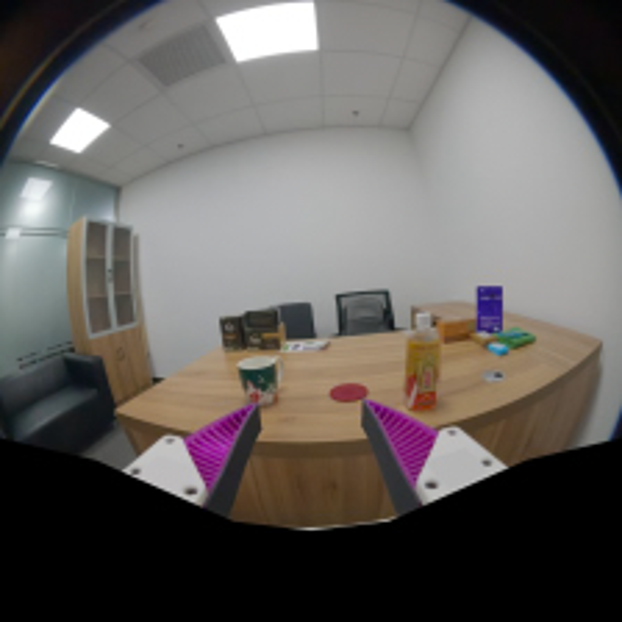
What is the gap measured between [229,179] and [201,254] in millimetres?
845

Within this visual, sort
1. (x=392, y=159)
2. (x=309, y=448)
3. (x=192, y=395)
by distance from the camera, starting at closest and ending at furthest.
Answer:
(x=309, y=448), (x=192, y=395), (x=392, y=159)

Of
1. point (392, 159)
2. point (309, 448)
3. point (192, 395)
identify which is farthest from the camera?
point (392, 159)

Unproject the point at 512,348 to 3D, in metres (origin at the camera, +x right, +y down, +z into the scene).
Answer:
(0.645, 0.125, 0.570)

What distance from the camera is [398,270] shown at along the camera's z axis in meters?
2.203

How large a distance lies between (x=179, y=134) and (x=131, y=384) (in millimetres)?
2631

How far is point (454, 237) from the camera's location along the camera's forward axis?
1.796 m

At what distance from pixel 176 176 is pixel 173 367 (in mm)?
2227

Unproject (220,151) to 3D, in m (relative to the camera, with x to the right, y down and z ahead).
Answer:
(-1.027, -1.772, 2.139)

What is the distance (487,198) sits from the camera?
118.0cm

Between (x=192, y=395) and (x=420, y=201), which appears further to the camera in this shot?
(x=420, y=201)

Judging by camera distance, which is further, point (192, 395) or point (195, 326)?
point (195, 326)

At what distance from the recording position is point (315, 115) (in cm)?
183.8

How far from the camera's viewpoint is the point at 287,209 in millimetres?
2185

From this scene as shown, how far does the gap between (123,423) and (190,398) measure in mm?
209

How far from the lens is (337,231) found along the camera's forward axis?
2.191 meters

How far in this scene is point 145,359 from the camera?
2294 mm

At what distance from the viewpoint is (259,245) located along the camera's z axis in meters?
2.224

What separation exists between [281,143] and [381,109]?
112.9 centimetres

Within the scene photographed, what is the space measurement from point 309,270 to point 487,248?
154.7 cm

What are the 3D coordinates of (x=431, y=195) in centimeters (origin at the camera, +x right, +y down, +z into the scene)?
(121.4, -116.0, 205.5)

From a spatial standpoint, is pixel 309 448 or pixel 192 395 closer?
pixel 309 448

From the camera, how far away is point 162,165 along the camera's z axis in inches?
83.19
